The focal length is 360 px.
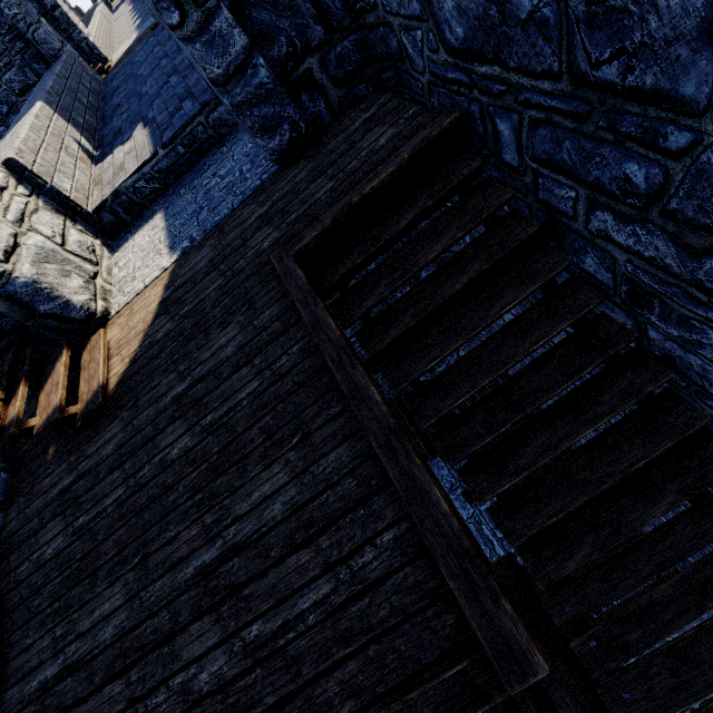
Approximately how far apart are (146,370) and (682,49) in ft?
14.3

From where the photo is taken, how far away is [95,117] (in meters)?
8.63

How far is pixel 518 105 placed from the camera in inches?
101

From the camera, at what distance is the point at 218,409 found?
2.87m

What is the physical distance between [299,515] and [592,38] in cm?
301

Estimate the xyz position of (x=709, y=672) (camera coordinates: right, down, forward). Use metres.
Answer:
(2.29, 2.06, 2.32)

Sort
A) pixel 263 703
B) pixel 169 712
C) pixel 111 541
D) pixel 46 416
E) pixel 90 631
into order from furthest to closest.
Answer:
1. pixel 46 416
2. pixel 111 541
3. pixel 90 631
4. pixel 169 712
5. pixel 263 703

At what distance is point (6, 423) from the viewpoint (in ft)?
11.2

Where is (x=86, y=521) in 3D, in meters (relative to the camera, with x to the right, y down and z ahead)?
(-2.29, 1.40, 3.02)

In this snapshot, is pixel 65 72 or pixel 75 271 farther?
pixel 65 72

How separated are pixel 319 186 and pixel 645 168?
8.70ft

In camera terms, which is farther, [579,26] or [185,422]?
[185,422]

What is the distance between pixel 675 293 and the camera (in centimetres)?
246

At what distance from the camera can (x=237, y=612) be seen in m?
2.05

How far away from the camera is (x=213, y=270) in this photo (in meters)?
3.92

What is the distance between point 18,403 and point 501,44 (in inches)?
201

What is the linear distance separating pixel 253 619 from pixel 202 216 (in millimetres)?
4480

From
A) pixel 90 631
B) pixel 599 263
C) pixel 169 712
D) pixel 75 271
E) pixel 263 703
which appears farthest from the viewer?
pixel 75 271

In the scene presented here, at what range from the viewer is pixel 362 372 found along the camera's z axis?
230 cm

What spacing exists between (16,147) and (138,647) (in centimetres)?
635

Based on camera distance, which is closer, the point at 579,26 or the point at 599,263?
the point at 579,26

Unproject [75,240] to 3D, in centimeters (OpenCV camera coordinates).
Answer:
(-392, -162, 497)

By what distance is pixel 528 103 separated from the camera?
246 centimetres
